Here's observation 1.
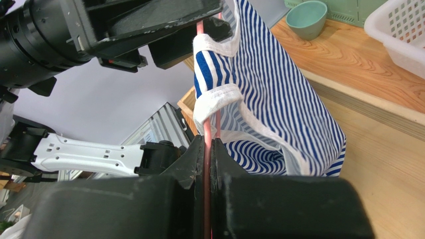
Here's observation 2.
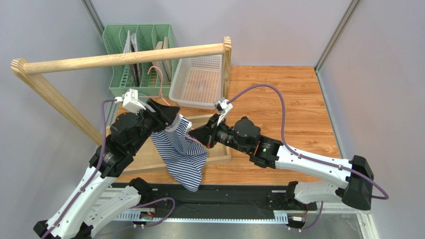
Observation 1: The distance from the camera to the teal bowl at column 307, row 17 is 0.533m.
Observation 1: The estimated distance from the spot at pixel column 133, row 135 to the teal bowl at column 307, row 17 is 0.641m.
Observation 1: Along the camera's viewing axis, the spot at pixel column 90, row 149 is 0.404m out.
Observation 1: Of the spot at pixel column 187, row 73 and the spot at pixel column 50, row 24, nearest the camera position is the spot at pixel column 50, row 24.
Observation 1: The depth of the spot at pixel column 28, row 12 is 0.158m.
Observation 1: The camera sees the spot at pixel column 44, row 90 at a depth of 0.236m.
